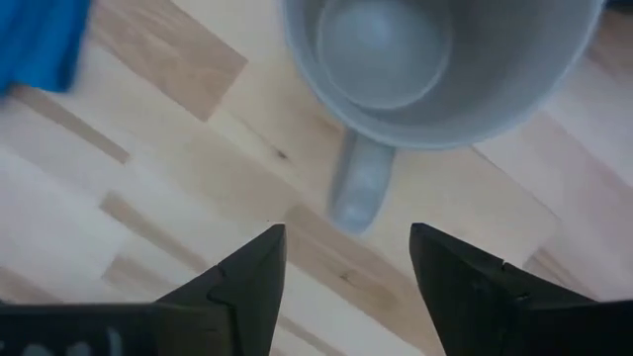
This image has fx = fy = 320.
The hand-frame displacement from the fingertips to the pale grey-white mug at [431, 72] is 5.8 cm to the right, 4.9 cm up and 10.7 cm forward.
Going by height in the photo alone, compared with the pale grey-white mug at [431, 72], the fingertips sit lower.
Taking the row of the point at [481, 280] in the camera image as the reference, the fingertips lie above it.
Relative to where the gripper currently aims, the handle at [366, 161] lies 0.7 cm to the right and 2.2 cm up.
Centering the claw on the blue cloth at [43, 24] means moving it 16.5 cm to the left and 7.5 cm up.
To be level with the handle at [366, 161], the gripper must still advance 1.3 cm.
